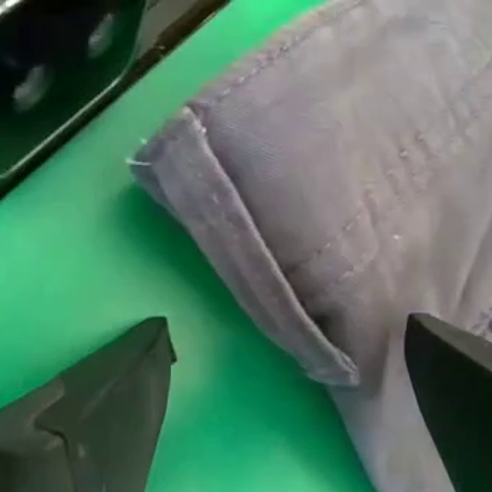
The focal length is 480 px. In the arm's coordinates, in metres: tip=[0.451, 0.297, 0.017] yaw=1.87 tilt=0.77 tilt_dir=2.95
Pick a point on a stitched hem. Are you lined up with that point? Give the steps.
Stitched hem: pixel (271, 280)
Where the gripper would land if lowered straight down: (284, 347)
Offset right in the image ≈ -0.013 m
Offset up in the image ≈ 0.009 m
Image right, in the arm's axes = (cos(yaw), sin(yaw)) = (cos(1.87), sin(1.87)) = (-0.295, 0.956)
Image up, in the arm's axes = (-sin(yaw), cos(yaw)) = (-0.956, -0.295)
Move = offset right × image right + offset up × image up = -0.013 × (-0.295, 0.956) + 0.009 × (-0.956, -0.295) = (-0.005, -0.015) m
Goal = tip + move = (0.451, 0.297) + (-0.005, -0.015) = (0.446, 0.282) m
Distance to move = √((-0.005)² + (-0.015)²) = 0.016 m
Lined up (within 0.02 m)? 0.016 < 0.02, so yes
